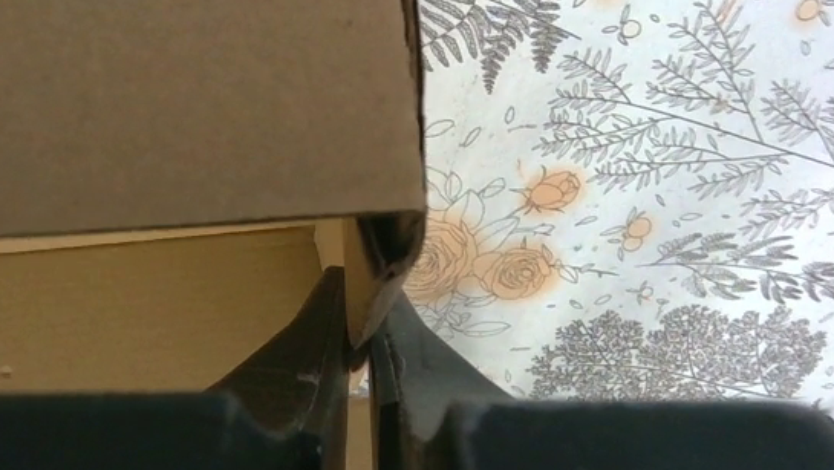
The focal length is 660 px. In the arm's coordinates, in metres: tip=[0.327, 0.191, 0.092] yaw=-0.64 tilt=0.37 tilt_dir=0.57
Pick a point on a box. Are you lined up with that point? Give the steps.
Box: at (68, 71)
Where the gripper would land: (327, 122)
Offset right in the image ≈ -0.035 m
Offset up in the image ≈ 0.070 m
Image right, in the arm's axes = (cos(yaw), sin(yaw)) = (cos(-0.64), sin(-0.64)) = (0.802, -0.597)
Image up, in the arm's axes = (-sin(yaw), cos(yaw)) = (0.597, 0.802)
Move = offset right * image right + offset up * image up = -0.035 * (0.802, -0.597) + 0.070 * (0.597, 0.802) = (0.014, 0.077) m
New position = tip + move = (0.327, 0.191) + (0.014, 0.077) = (0.341, 0.268) m
Distance to move = sqrt(0.014^2 + 0.077^2) = 0.078 m
Lined up (within 0.02 m)? 0.078 >= 0.02, so no
